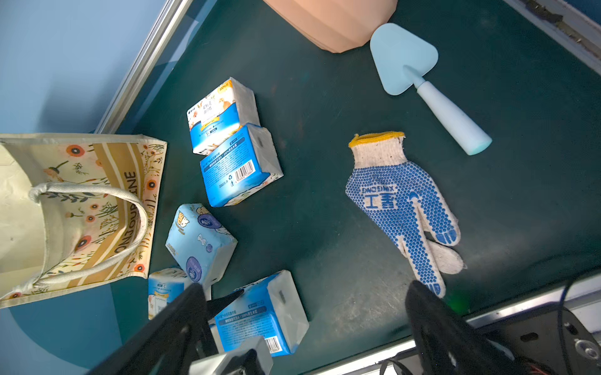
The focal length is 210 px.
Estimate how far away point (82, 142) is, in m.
0.429
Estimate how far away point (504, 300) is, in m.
0.243
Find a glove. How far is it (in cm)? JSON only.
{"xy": [391, 188], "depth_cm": 29.1}
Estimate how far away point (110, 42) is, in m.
0.483
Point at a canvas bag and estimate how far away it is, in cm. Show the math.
Position in the image: (72, 227)
Edge pixels: (83, 134), (83, 289)
Apparent span = 289 − 134 = 155 px
True span ≈ 31.5 cm
Distance from the camera = focal length × true span / apparent span = 210 × 31.5 / 155 = 42.7 cm
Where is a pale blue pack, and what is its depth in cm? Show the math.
Position in the image: (241, 167)
Edge pixels: (205, 186), (273, 144)
Apparent span = √((273 − 205)² + (186 − 144)²) = 80 px
True span ≈ 14.3 cm
Distance from the camera = focal length × true span / apparent span = 210 × 14.3 / 80 = 37.5 cm
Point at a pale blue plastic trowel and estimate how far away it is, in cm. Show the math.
Position in the image: (405, 56)
Edge pixels: (383, 25), (450, 133)
Apparent span = √((450 − 383)² + (133 − 25)²) = 127 px
True span ≈ 16.7 cm
Distance from the camera = focal length × true span / apparent span = 210 × 16.7 / 127 = 27.6 cm
